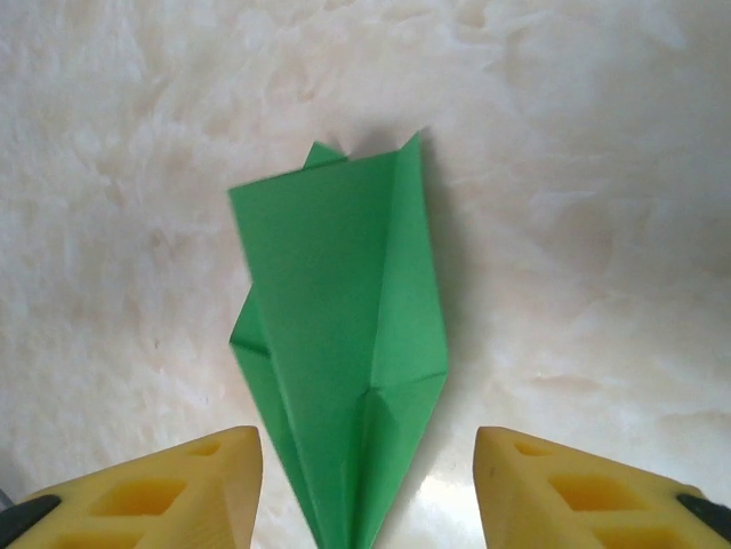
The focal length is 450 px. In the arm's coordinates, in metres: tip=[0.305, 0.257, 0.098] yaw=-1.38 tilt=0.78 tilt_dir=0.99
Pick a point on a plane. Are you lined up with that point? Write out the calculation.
Plane: pixel (343, 343)
Spot straight below the gripper: (506, 386)
Gap right in the image ≈ -0.059 m
Gap up in the image ≈ 0.015 m
Image right, in the arm's axes = (cos(yaw), sin(yaw)) = (cos(-1.38), sin(-1.38)) = (0.190, -0.982)
Image up, in the arm's axes = (-sin(yaw), cos(yaw)) = (0.982, 0.190)
Move = gap right × image right + gap up × image up = -0.059 × (0.190, -0.982) + 0.015 × (0.982, 0.190) = (0.004, 0.061) m
Goal = tip + move = (0.305, 0.257) + (0.004, 0.061) = (0.309, 0.318) m
Distance to move = √(0.004² + 0.061²) = 0.061 m
Lined up (within 0.02 m)? 0.061 ≥ 0.02, so no
